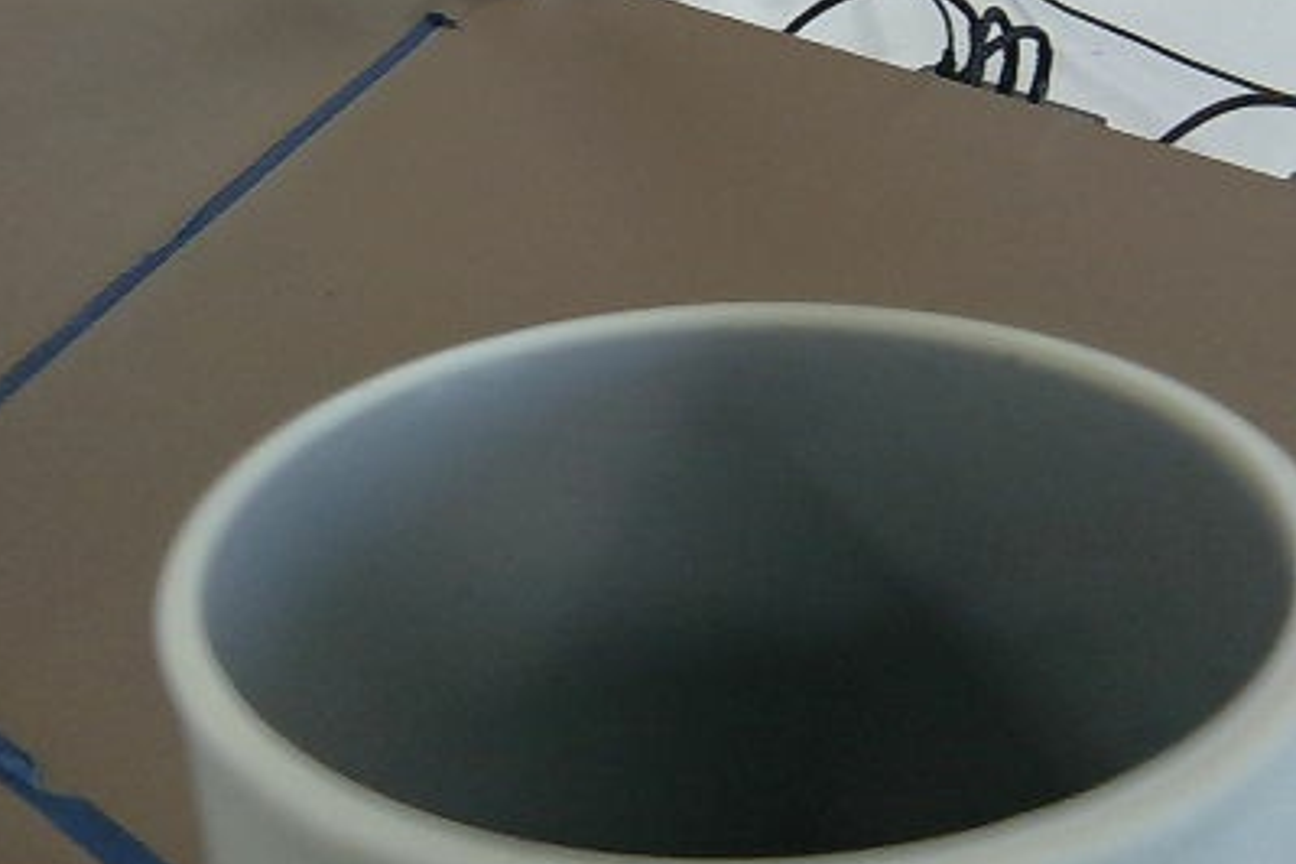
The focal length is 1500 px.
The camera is 375 millimeters above the work surface.
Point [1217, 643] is 260 millimeters above the work surface.
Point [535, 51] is 0 millimeters above the work surface.
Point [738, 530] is 252 millimeters above the work surface.
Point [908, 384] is 265 millimeters above the work surface.
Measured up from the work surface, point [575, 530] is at 255 millimeters.
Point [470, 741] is 244 millimeters above the work surface.
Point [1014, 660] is 247 millimeters above the work surface.
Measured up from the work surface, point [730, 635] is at 243 millimeters.
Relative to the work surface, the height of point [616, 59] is 0 millimeters.
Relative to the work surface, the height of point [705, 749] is 233 millimeters.
